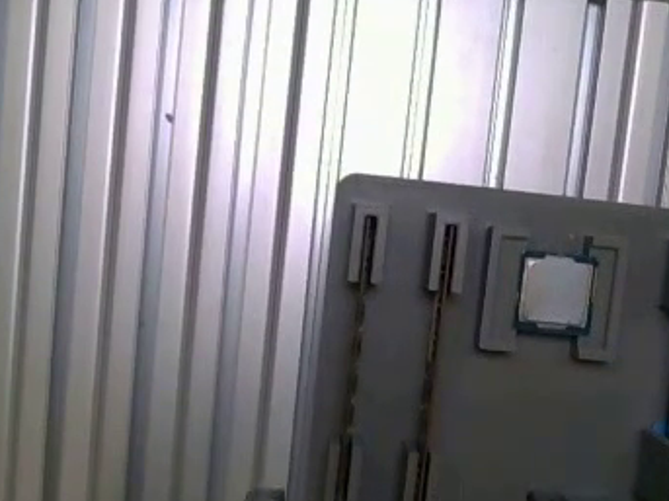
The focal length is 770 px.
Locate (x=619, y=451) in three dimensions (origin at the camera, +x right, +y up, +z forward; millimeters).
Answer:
(137, -97, 362)

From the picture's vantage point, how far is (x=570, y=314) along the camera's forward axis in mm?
349

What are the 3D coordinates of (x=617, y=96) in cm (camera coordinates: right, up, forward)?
(13.4, 7.2, 36.6)

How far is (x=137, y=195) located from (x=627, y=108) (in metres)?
0.235

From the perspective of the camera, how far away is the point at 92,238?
0.364m

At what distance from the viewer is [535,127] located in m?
0.366

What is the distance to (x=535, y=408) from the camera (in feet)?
1.182

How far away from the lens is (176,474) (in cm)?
36.8

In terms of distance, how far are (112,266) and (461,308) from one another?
0.165 metres

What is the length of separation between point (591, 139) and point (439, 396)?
141mm

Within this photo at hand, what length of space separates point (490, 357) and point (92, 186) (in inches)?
7.98

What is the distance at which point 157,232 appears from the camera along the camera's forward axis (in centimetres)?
36.6

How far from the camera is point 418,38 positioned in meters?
0.365

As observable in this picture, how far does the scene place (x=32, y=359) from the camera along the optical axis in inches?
14.40

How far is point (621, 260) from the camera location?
351mm

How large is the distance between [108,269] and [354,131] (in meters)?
0.133

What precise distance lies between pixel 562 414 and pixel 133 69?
0.846 feet

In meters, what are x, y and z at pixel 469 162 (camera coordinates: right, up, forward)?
(0.063, 0.041, 0.365)
